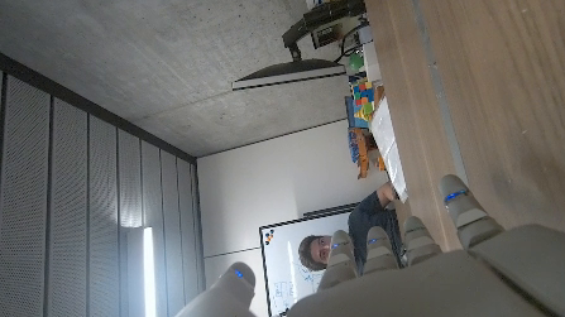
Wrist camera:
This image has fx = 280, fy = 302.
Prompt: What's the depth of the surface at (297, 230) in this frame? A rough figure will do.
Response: 2.0 metres.

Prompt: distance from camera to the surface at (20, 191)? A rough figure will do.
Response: 1.3 metres.

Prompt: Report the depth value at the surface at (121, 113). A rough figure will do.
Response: 2.0 metres.

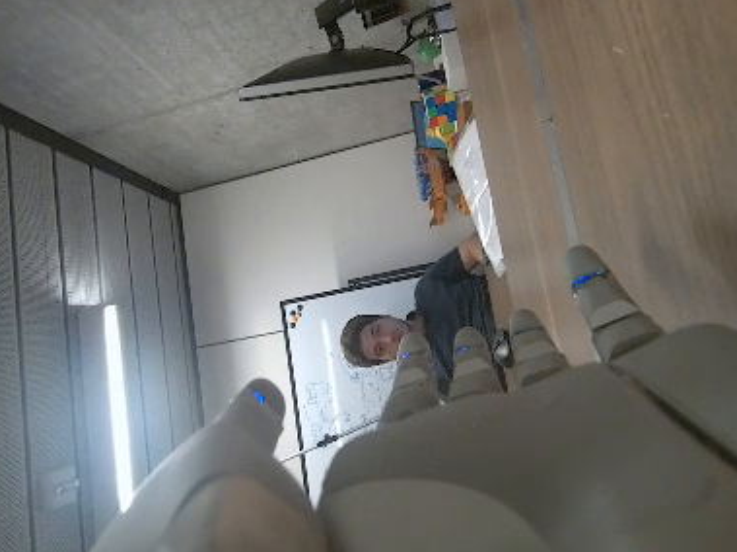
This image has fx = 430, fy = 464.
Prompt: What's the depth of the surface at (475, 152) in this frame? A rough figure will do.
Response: 0.7 metres.

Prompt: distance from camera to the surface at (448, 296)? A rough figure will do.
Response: 1.6 metres.

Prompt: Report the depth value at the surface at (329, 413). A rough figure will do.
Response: 2.0 metres.

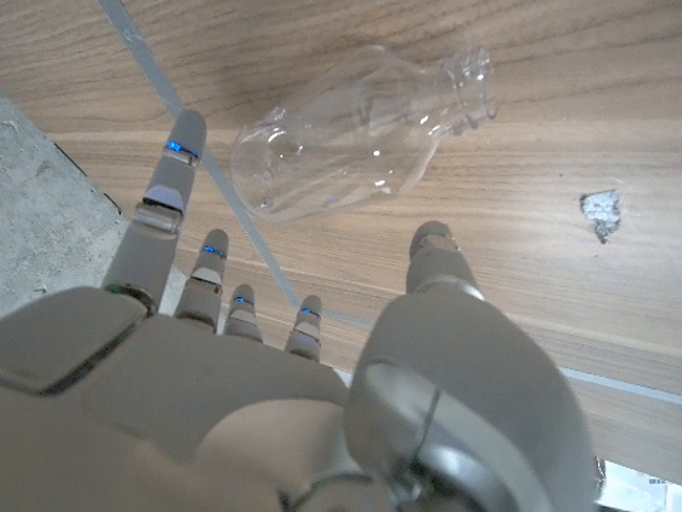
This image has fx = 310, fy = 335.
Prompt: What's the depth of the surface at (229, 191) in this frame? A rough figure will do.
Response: 0.3 metres.

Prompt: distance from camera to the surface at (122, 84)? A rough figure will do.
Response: 0.2 metres.

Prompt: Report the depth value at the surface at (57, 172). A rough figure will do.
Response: 0.3 metres.

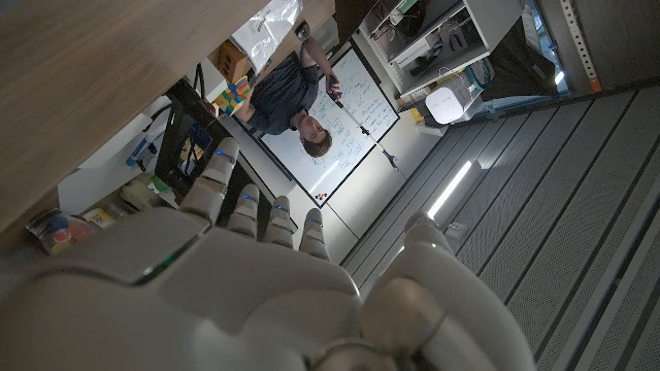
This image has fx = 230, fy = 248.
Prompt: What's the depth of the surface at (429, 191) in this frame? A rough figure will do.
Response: 2.3 metres.

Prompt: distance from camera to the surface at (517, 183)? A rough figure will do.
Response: 1.7 metres.

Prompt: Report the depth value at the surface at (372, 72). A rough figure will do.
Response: 2.2 metres.

